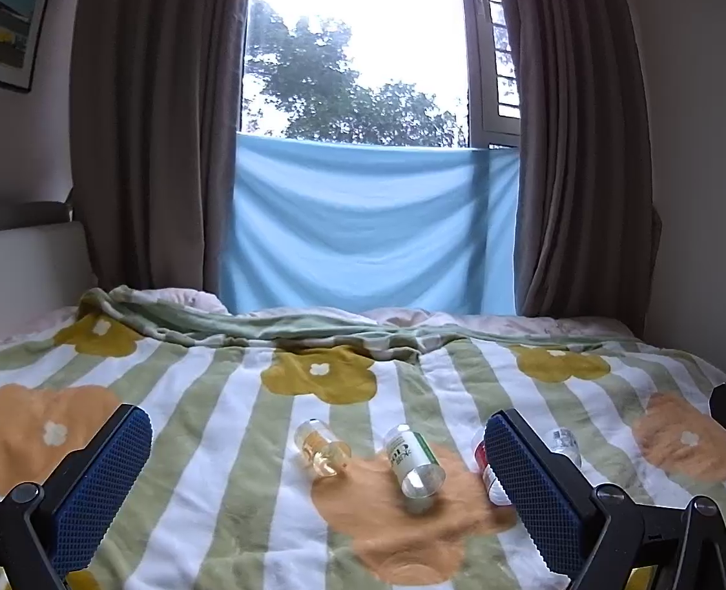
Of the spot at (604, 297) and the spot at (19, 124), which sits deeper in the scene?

the spot at (604, 297)

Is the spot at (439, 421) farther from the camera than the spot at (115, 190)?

nope

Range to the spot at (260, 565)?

14.3 inches

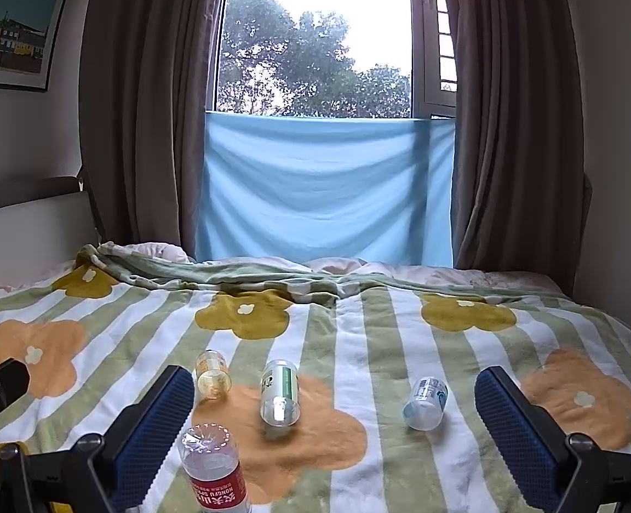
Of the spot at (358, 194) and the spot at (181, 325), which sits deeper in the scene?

the spot at (358, 194)

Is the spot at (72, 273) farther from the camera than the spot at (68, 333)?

yep

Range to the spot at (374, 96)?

51.8 inches

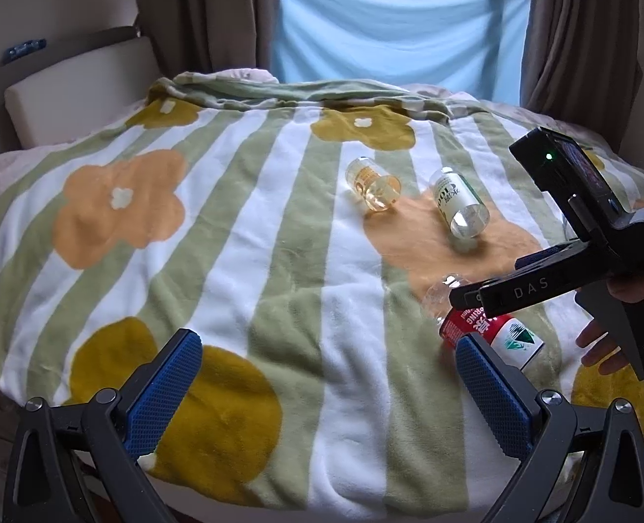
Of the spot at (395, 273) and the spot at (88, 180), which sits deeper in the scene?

the spot at (88, 180)

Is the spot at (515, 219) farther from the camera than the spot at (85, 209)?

yep

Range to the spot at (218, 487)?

7.5 inches

